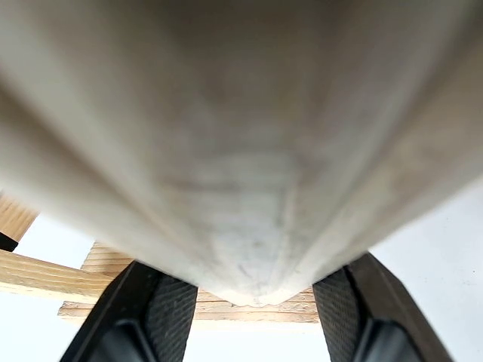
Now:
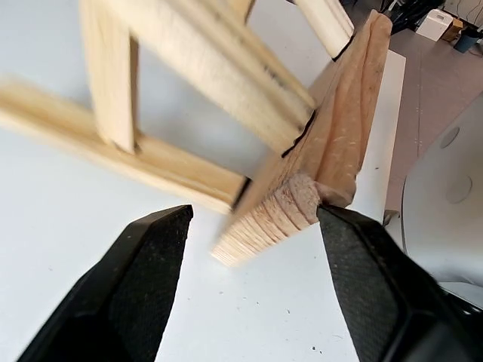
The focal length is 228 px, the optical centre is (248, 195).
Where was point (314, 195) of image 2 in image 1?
moved
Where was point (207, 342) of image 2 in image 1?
out of view
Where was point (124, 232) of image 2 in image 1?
on the gripper
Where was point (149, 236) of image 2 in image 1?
on the gripper
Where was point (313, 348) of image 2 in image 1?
out of view
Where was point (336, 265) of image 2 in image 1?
on the gripper
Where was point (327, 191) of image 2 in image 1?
moved
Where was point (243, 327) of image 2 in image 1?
out of view
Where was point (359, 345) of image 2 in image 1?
on the gripper
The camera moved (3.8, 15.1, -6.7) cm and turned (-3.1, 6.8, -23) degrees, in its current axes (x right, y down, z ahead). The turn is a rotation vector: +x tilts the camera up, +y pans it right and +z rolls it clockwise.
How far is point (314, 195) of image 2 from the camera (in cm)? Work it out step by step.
Same point in image 1: it moved, so can't triangulate
Depth by eye ≈ 9.5 cm
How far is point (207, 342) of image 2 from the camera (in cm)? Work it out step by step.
Same point in image 1: out of view, so can't triangulate
Depth by eye ≈ 16.3 cm
